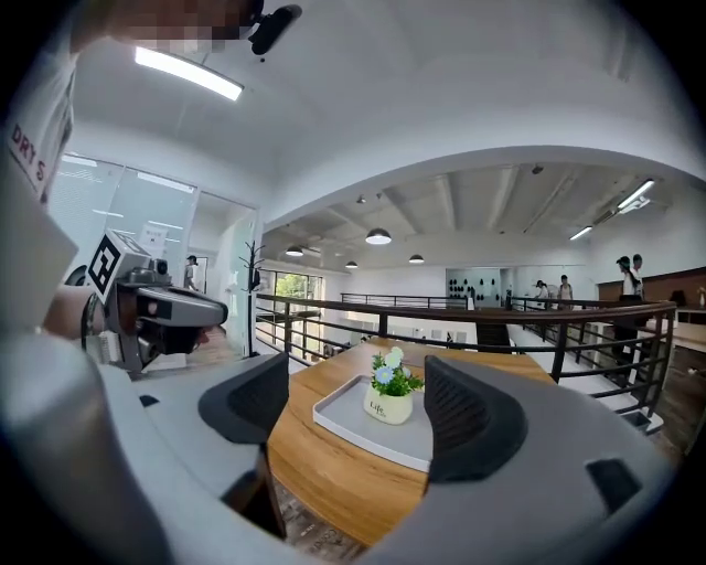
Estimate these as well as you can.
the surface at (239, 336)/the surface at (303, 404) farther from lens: surface at (239, 336)
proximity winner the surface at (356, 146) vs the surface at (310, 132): surface at (356, 146)
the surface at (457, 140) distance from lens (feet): 3.2
